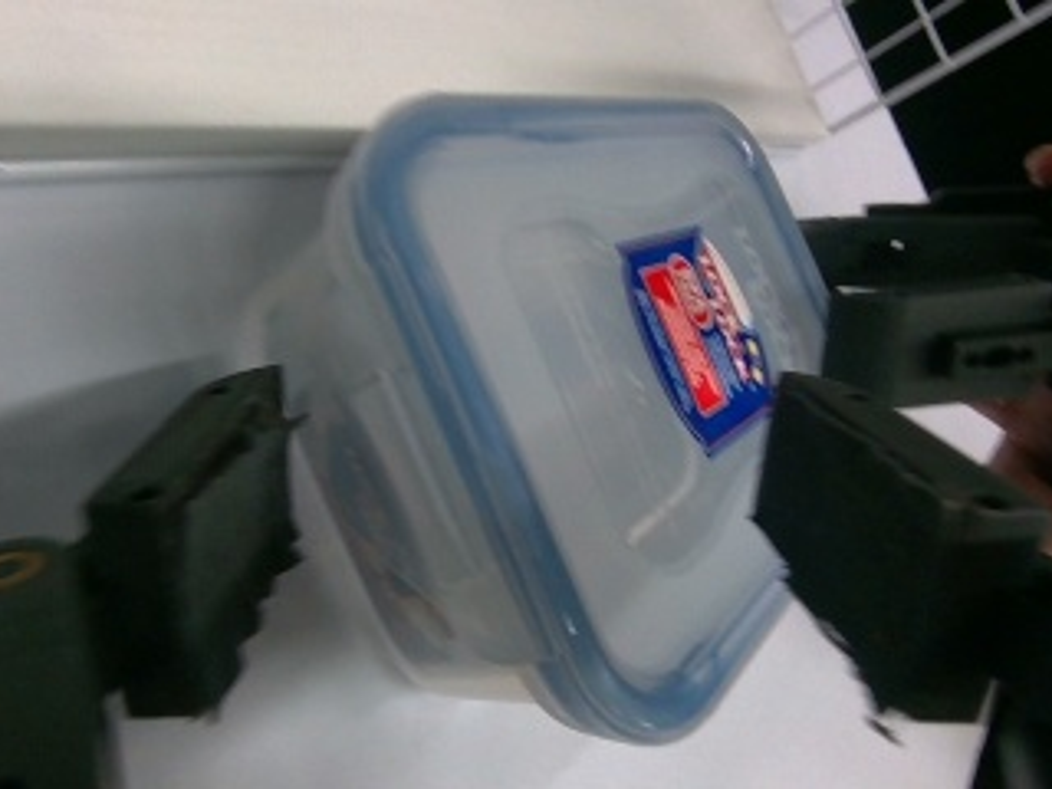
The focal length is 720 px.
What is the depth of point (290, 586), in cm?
11.9
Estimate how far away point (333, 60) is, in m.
0.139
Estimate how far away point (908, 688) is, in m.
0.070
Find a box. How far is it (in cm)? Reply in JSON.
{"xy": [553, 409], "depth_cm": 9.4}
